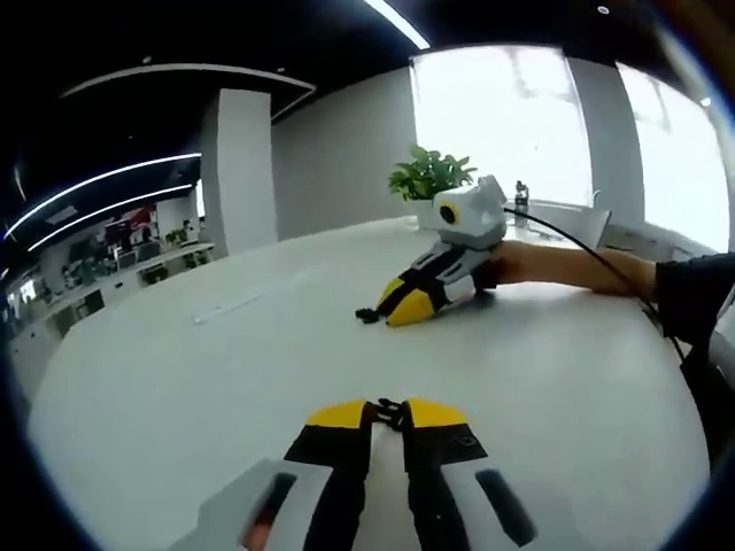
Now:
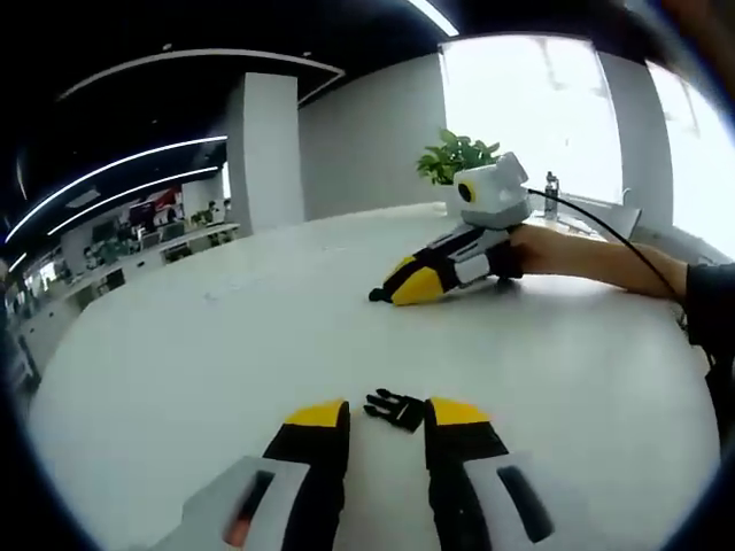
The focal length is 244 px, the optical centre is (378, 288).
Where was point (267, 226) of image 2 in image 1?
[243, 246]
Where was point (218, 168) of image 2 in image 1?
[192, 185]
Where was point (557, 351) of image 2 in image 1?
[539, 355]
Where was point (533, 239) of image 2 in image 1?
[510, 253]
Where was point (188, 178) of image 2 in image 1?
[164, 196]
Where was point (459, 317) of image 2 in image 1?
[447, 331]
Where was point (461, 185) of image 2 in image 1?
[443, 207]
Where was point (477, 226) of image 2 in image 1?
[456, 245]
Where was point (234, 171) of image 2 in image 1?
[208, 189]
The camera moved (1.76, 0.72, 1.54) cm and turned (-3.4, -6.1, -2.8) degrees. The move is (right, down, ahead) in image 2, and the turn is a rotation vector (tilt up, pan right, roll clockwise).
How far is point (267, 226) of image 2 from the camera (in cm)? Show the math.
Match in image 1: (243, 246)
Lens distortion: too large to triangulate
Estimated depth ≈ 244.2 cm
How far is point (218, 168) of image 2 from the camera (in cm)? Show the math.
Match in image 1: (192, 185)
Lens distortion: too large to triangulate
Estimated depth ≈ 431.2 cm
